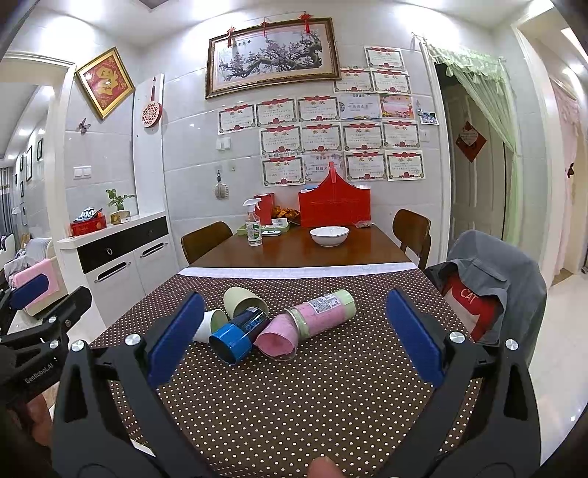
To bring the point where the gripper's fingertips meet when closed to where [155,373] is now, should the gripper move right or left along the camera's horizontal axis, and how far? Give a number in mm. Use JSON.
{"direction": "left", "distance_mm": 52}

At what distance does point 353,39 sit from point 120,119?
1942mm

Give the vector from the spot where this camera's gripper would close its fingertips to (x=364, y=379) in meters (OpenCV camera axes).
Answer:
(0.105, 0.197, 0.151)

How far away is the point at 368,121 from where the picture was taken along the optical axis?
1317mm

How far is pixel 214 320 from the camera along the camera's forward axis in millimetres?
386

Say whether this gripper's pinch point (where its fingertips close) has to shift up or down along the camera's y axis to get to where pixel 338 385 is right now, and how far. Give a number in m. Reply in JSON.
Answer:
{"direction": "down", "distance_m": 0.202}

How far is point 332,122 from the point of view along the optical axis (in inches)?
53.11

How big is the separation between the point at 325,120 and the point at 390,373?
4.647 feet

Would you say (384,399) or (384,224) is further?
(384,224)

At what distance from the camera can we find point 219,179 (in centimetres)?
152.4

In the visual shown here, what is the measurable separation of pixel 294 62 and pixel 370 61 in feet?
1.745

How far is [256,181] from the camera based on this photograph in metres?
1.497

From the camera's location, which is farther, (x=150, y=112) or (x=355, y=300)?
(x=150, y=112)

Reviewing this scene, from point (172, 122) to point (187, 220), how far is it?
802 millimetres

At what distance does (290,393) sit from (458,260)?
2.211 ft

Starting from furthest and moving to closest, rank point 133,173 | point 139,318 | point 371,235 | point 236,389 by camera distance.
1. point 133,173
2. point 371,235
3. point 139,318
4. point 236,389

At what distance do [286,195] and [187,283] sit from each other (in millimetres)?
965

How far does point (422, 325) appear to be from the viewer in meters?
0.075

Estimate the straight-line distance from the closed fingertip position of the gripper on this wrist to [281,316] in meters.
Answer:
0.284

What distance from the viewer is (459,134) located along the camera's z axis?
1.785 meters

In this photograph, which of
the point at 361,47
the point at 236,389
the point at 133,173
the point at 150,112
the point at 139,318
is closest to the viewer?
the point at 236,389

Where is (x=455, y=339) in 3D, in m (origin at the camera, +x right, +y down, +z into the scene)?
(0.059, 0.042, 0.061)

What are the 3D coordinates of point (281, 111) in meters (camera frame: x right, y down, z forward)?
(-0.093, -0.765, 1.370)

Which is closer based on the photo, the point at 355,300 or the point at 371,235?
the point at 355,300

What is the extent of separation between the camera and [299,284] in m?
0.627

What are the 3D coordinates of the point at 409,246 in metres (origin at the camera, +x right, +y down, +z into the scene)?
(0.572, 0.099, 1.037)

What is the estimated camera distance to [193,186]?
1562 mm
